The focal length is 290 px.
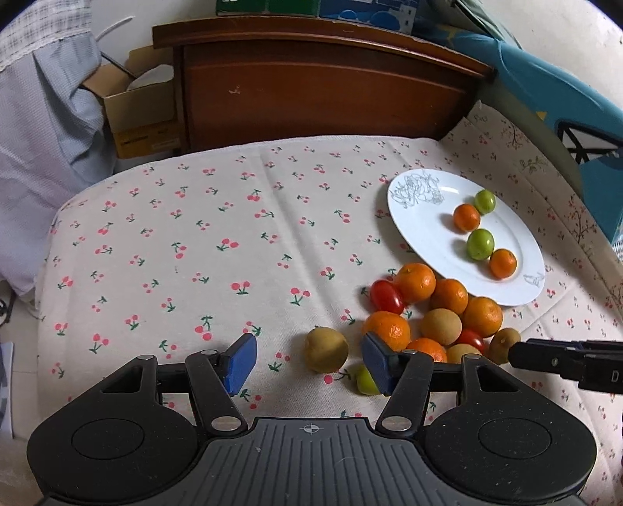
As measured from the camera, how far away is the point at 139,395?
6.6 cm

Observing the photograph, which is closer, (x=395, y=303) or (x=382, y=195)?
(x=395, y=303)

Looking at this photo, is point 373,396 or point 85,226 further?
point 85,226

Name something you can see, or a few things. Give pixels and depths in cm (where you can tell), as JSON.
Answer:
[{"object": "white plate", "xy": [425, 241], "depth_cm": 25.6}, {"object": "lone brown fruit", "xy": [325, 349], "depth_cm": 16.7}, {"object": "cardboard box", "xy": [136, 113], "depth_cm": 36.7}, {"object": "dark wooden cabinet", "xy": [323, 90], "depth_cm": 32.9}, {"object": "blue cushion", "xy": [553, 97]}]

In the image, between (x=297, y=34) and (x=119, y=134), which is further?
(x=119, y=134)

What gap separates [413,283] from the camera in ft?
0.676

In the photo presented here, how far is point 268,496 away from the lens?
1.53 inches

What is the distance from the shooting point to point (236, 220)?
9.96 inches

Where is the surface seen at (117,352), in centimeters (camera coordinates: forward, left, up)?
(16.1, 13.4, -5.8)

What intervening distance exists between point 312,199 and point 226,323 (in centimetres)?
15.3

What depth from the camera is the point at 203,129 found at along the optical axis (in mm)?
326

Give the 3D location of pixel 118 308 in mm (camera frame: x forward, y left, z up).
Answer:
(182, 146, -30)

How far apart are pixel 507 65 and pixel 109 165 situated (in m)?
0.711

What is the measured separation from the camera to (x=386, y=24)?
412 millimetres

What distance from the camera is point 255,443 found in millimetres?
53

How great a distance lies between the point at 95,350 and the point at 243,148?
0.272 m

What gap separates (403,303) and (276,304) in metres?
0.093

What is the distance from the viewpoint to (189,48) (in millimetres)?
235
